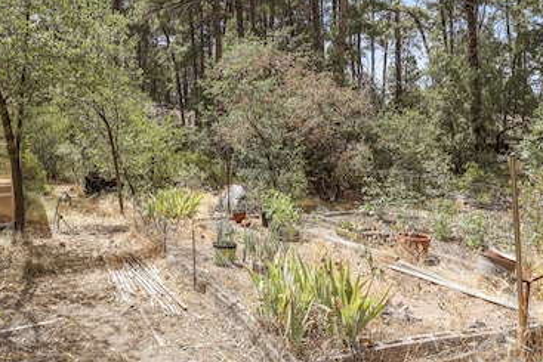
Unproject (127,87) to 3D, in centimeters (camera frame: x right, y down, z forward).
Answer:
(-303, -196, 942)

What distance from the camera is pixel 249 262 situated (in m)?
6.62

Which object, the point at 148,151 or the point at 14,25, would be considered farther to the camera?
the point at 148,151

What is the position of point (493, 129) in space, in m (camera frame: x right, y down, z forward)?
(6.95, -1.70, 15.49)

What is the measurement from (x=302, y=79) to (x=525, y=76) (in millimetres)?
8807

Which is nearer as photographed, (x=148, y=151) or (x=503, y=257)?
(x=503, y=257)

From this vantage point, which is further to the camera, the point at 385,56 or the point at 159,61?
the point at 385,56

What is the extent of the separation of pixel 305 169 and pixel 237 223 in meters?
4.02

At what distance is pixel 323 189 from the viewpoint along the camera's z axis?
42.6 ft

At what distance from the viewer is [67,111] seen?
28.6 feet

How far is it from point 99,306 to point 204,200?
5.64 metres

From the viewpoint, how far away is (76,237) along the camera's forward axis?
806cm

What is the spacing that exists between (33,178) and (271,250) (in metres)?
8.82

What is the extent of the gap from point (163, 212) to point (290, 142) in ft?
15.0

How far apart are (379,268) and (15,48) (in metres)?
5.88

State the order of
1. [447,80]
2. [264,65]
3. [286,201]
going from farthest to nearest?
[447,80] → [264,65] → [286,201]

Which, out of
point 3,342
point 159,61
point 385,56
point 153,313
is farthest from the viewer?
point 385,56

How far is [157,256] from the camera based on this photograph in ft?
23.3

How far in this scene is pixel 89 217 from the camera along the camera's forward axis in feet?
31.8

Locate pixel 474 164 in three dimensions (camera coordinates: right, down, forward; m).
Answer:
(5.50, -0.50, 13.49)

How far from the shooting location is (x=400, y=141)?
41.5 feet

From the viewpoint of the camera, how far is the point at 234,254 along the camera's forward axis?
6.51 metres

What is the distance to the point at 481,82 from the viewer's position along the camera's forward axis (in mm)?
14969
